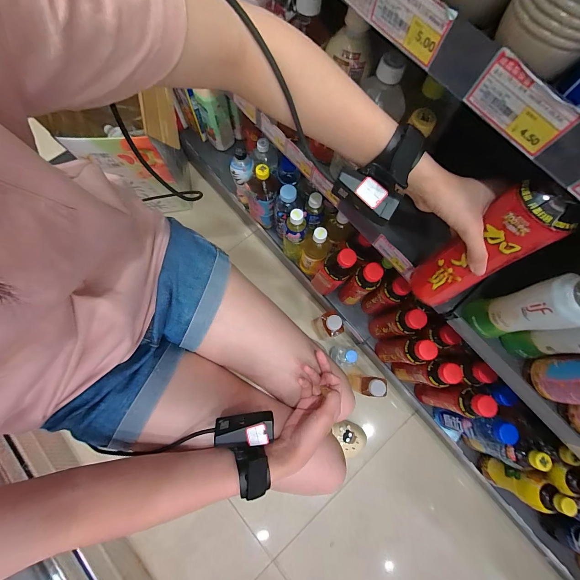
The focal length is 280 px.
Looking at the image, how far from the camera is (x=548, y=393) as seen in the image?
1.264 ft

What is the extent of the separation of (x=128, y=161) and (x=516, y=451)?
1.107 meters

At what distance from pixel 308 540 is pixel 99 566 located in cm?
56.9

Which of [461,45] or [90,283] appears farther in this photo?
[90,283]

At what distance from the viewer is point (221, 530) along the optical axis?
0.770 metres

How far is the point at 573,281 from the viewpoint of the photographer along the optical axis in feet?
0.964

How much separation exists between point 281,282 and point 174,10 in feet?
2.699

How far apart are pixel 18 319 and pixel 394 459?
3.233 ft

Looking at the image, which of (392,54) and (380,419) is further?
(380,419)

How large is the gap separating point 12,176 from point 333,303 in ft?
2.359

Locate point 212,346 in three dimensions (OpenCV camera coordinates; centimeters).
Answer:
(-11.3, 8.2, 40.3)

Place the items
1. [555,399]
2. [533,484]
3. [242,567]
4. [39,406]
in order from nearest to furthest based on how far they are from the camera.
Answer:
[39,406]
[555,399]
[533,484]
[242,567]

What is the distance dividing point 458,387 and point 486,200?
47.1cm

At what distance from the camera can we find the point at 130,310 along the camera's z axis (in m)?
0.307

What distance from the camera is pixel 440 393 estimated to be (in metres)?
0.636

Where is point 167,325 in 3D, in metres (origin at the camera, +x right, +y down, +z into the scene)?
(-0.164, 0.048, 0.372)

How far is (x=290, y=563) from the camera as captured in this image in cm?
77.0

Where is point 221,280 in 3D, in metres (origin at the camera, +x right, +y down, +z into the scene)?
(-0.097, -0.013, 0.392)

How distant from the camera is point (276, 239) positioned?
84.6 cm

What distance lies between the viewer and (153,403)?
0.346m

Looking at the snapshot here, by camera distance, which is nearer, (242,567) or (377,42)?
(377,42)

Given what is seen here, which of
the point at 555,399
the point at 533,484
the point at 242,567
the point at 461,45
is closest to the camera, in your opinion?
the point at 461,45

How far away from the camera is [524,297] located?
34.0cm
